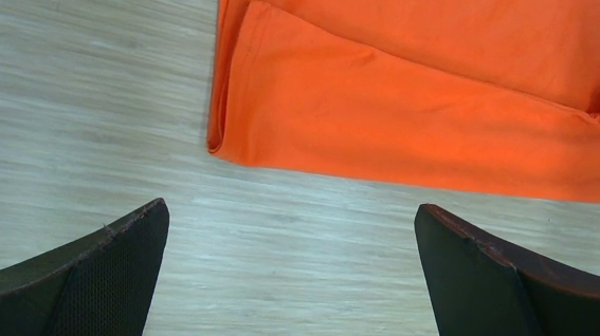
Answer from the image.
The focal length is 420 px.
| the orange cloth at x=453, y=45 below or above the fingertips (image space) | above |
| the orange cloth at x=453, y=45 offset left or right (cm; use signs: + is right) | 13.6 |
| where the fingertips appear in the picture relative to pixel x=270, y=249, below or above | above |
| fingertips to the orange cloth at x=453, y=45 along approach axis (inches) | 8.9 |
